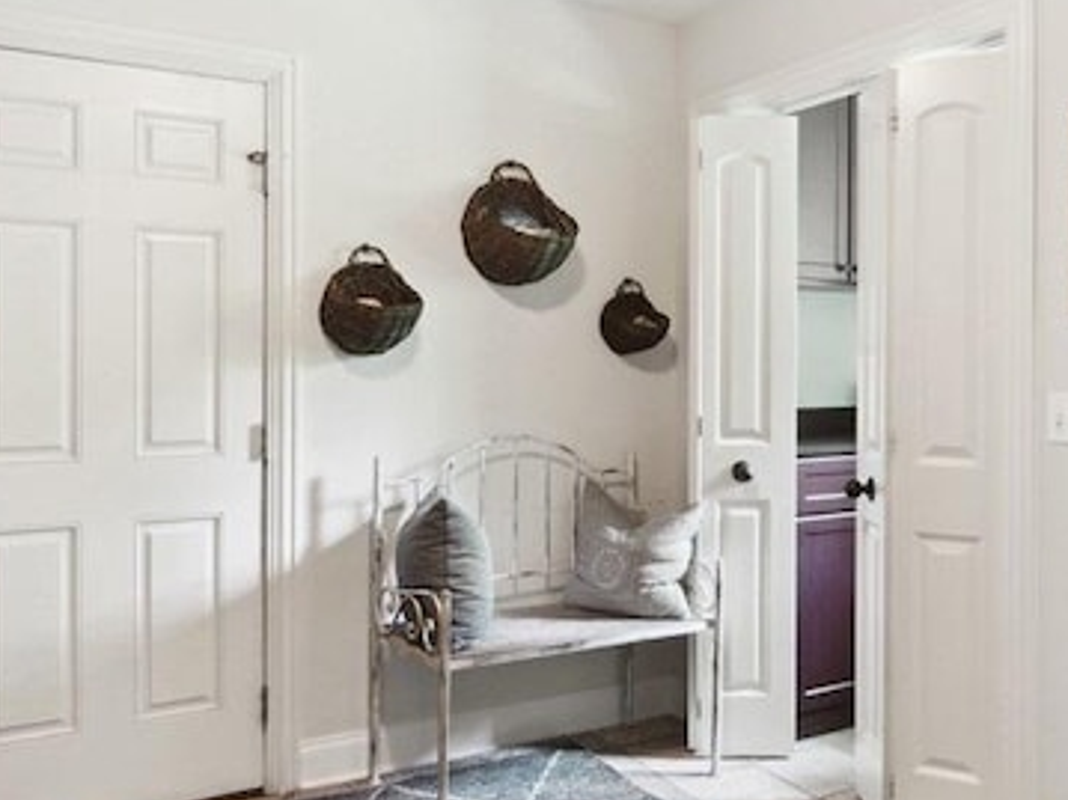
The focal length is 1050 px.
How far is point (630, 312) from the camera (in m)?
3.574
